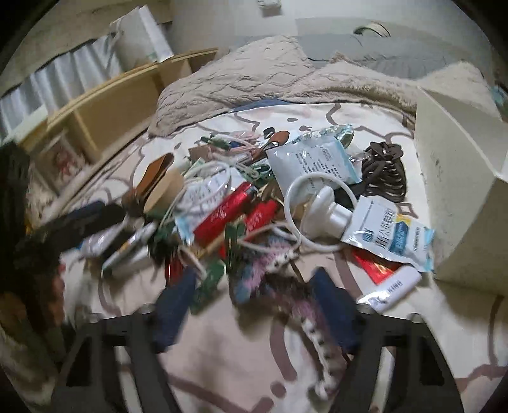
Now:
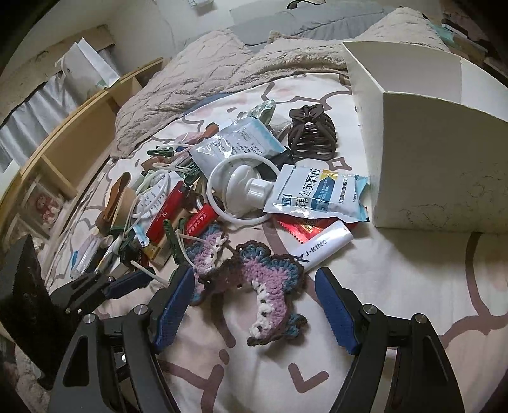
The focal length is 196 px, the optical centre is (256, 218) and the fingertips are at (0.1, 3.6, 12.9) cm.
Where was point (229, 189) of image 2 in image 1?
[314, 209]
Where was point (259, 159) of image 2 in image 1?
[339, 183]
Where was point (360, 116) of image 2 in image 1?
[422, 165]
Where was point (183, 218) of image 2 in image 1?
[242, 224]
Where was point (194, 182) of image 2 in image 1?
[262, 187]
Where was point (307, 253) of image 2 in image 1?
[385, 294]
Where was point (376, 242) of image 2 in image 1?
[433, 292]
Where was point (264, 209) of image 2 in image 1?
[342, 238]
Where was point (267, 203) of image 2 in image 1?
[346, 233]
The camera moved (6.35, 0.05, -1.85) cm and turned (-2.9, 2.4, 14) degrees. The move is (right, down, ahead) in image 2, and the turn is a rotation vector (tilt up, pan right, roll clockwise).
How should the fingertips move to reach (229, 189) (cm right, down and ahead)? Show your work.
In image 1: (314, 209)
Lens distortion: small
With the camera's turn undone = (314, 209) rotated by (2.9, -2.4, -14) degrees = (300, 187)
Shift in x = 300 - 229 = 71 px
Pixels from centre = 300 - 256 = 44 px
Depth = (focal length * move right - pixels from centre * move ahead) / shift = (196 * 6.35 - 44 * (-1.85)) / 71 = (1244.6 - (-81.4)) / 71 = 1326 / 71 = 18.7 cm
Right of the camera = (x - centre x) * depth / focal length = (229 - 256) * 18.7 / 196 = -2.6 cm
Down from the camera = (y - centre y) * depth / focal length = (189 - 218) * 18.7 / 196 = -2.8 cm
Offset = (right, down, depth) - fingertips = (-2.6, -2.8, 18.7) - (0.1, 3.6, 12.9) = (-2.7, -6.4, 5.8) cm
Between the fingers? no
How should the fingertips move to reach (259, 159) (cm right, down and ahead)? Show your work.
In image 1: (339, 183)
Lens distortion: too large to triangulate
Depth ≈ 21.0 cm
Right of the camera ≈ 0.4 cm
Down from the camera ≈ -6.5 cm
Offset = (right, down, depth) - fingertips = (0.4, -6.5, 21.0) - (0.1, 3.6, 12.9) = (0.3, -10.1, 8.1) cm
Between the fingers? no
